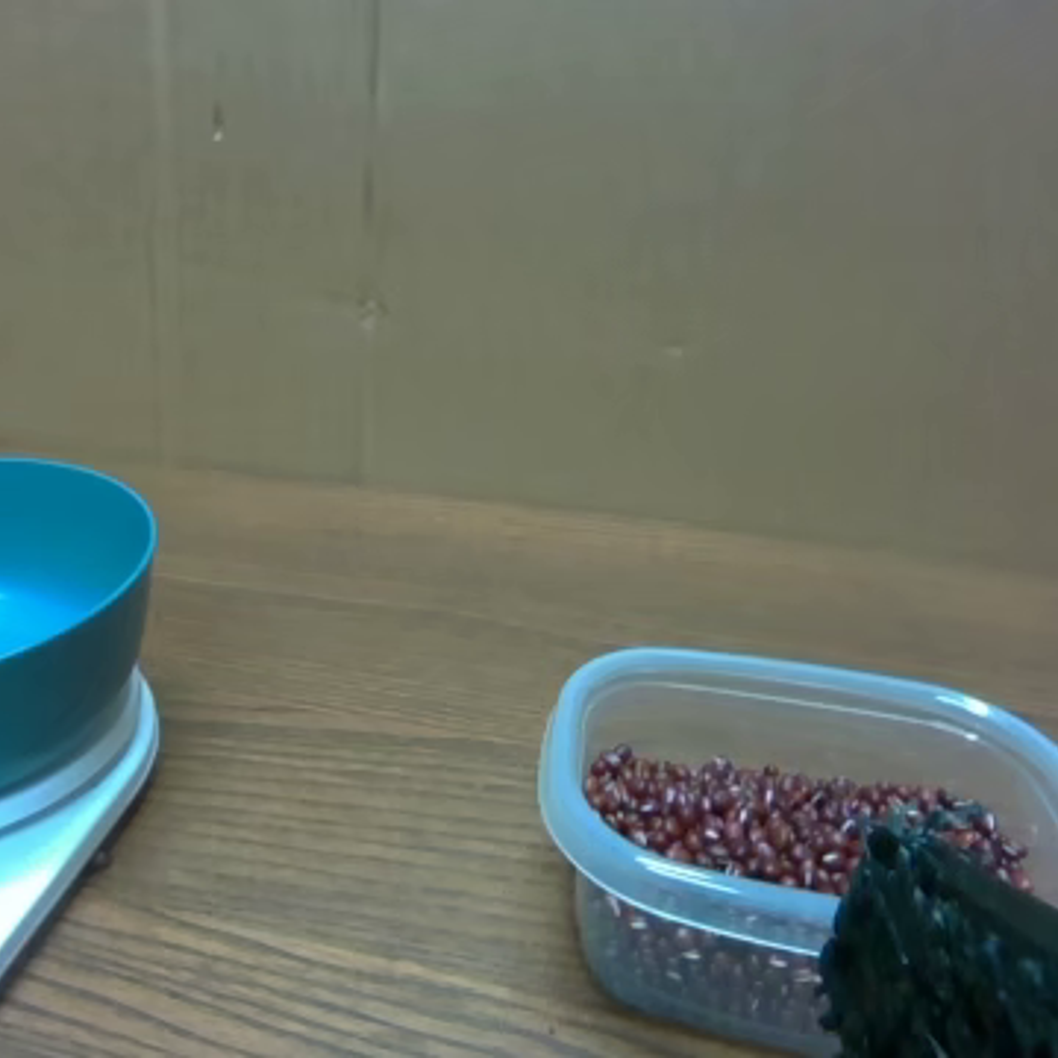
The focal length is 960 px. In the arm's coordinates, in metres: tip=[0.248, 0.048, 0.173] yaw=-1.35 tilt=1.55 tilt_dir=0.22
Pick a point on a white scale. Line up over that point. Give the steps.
White scale: at (24, 839)
Going straight down, the gripper lands: below the picture
Offset right in the picture ~ -0.116 m
Offset up in the picture ~ 0.168 m
Picture right, in the arm's axes = (cos(yaw), sin(yaw)) = (cos(-1.35), sin(-1.35)) = (0.219, -0.976)
Picture up, in the arm's axes = (-sin(yaw), cos(yaw)) = (0.976, 0.219)
Move = offset right * picture right + offset up * picture up = -0.116 * (0.219, -0.976) + 0.168 * (0.976, 0.219) = (0.139, 0.150) m
Goal = tip + move = (0.248, 0.048) + (0.139, 0.150) = (0.387, 0.198) m
Distance to move = sqrt(0.139**2 + 0.150**2) = 0.205 m
Lined up before the move (within 0.02 m)? 0.205 >= 0.02, so no
